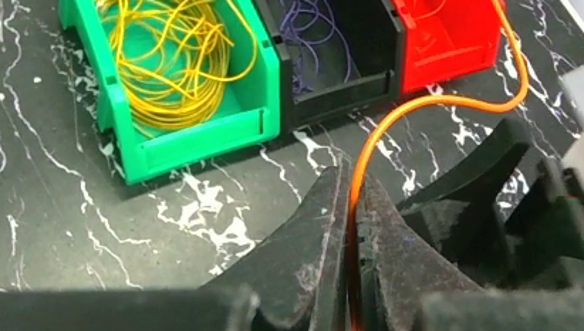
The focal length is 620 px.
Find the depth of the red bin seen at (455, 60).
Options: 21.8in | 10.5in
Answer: 21.8in
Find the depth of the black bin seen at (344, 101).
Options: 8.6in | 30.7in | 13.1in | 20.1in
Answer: 20.1in
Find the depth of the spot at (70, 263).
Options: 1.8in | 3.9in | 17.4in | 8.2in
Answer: 17.4in
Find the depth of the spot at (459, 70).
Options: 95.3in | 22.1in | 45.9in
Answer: 22.1in
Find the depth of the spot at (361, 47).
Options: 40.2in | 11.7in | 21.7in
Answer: 21.7in
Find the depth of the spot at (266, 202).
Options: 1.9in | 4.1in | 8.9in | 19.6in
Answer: 19.6in
